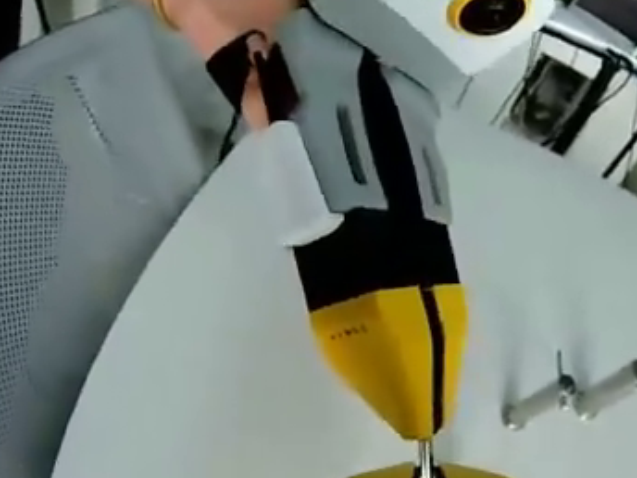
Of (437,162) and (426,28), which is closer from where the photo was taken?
(426,28)

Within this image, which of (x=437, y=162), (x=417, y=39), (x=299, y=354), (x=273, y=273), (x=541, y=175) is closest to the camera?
(x=417, y=39)

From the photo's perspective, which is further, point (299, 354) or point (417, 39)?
point (299, 354)

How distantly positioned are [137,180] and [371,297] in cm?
26.0

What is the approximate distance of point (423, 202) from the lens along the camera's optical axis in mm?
125

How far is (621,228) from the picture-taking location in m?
0.39

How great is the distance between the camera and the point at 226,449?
0.621ft

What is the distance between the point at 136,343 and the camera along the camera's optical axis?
8.84 inches

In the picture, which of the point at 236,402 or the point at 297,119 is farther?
the point at 236,402

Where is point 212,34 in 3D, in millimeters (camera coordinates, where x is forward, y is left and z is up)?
(135, 45, 79)

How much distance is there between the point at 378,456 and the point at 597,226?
0.38 m

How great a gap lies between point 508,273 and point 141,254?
299mm

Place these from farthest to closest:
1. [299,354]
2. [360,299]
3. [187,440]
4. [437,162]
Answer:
1. [299,354]
2. [187,440]
3. [437,162]
4. [360,299]

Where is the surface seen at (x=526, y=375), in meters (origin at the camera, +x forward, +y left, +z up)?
(0.238, -0.146, -0.096)

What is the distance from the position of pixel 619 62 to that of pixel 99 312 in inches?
26.80

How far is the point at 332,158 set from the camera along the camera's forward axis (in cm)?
9.8

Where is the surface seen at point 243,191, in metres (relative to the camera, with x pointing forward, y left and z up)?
(0.326, 0.064, 0.040)

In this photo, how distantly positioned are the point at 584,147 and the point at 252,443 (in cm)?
214.4

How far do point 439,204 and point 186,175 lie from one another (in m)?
0.24

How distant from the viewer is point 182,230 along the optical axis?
290 mm

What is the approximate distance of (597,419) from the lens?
214mm

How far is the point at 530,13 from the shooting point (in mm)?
101

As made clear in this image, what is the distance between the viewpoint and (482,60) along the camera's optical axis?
0.13m
